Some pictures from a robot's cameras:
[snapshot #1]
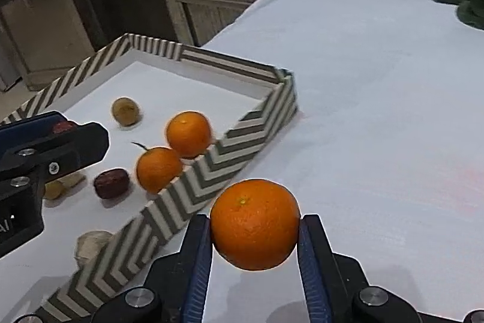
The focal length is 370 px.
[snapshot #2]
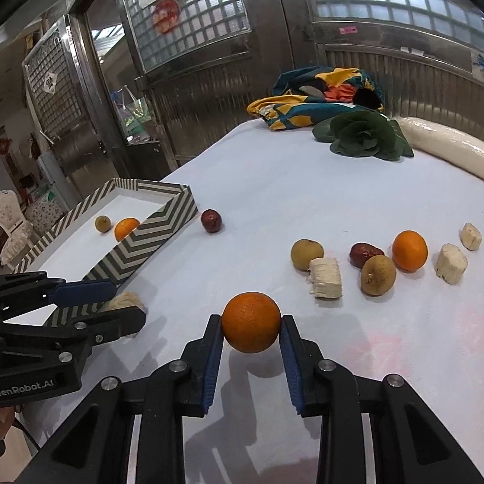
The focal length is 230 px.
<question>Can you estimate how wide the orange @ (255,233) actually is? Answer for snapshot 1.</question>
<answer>3 centimetres.</answer>
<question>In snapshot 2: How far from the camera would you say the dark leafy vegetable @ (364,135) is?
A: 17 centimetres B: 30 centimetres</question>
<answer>B</answer>
